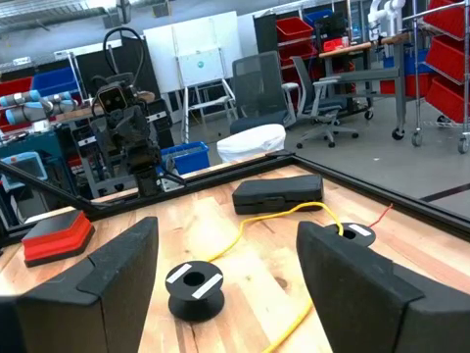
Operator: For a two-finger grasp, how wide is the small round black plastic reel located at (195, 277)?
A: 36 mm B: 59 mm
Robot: B: 59 mm
